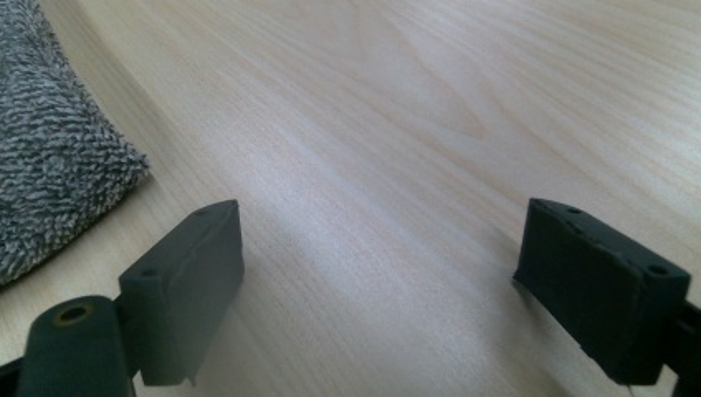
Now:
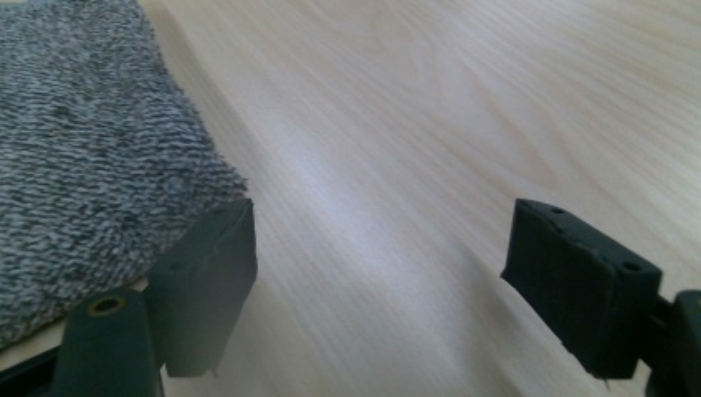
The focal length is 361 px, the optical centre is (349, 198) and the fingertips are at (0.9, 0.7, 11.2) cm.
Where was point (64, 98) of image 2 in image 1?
out of view
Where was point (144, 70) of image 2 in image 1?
[14, 43]
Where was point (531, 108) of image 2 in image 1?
[457, 60]
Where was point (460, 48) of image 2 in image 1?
[385, 8]
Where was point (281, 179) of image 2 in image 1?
[193, 155]
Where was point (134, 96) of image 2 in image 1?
[8, 74]
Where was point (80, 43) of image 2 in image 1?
out of view
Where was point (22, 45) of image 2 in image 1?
out of view
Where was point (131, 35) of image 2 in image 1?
[7, 10]
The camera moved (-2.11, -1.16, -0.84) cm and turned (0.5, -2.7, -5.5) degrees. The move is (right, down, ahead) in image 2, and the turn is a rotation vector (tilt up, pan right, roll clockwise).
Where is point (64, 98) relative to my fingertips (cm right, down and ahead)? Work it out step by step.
Same point in image 1: out of view, so can't triangulate
Depth by eye: about 12.3 cm
Right of the camera = (x - centre x) * depth / focal length = (64 - 349) * 12.3 / 361 = -9.7 cm
Down from the camera = (y - centre y) * depth / focal length = (98 - 198) * 12.3 / 361 = -3.4 cm
Offset = (right, down, depth) - fingertips = (-9.7, -3.4, 12.3) - (0.9, 0.7, 11.2) = (-10.6, -4.1, 1.1) cm
Between the fingers? no
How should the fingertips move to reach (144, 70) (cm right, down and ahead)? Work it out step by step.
Same point in image 1: (14, 43)
Lens distortion: small
With the camera's turn undone = (14, 43) rotated by (-0.5, 2.7, 5.5) degrees = (61, 24)
Parallax in x = 61 - 144 = -83 px
Pixels from centre = 61 - 349 = -288 px
Depth = (focal length * move right - pixels from centre * move ahead) / parallax = (361 * (-2.11) - (-288) * (-0.84)) / (-83) = (-761.71 - 241.92) / (-83) = -1003.63 / (-83) = 12.1 cm
Right of the camera = (x - centre x) * depth / focal length = (144 - 349) * 12.1 / 361 = -6.9 cm
Down from the camera = (y - centre y) * depth / focal length = (70 - 198) * 12.1 / 361 = -4.3 cm
Offset = (right, down, depth) - fingertips = (-6.9, -4.3, 12.1) - (0.9, 0.7, 11.2) = (-7.8, -5.0, 0.9) cm
Between the fingers? no
